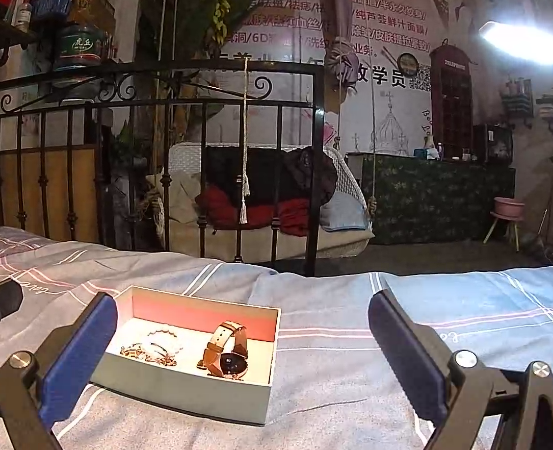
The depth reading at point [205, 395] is 230 millimeters.
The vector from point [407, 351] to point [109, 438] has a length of 232 millimeters.
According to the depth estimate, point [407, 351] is 83 millimeters from the camera.
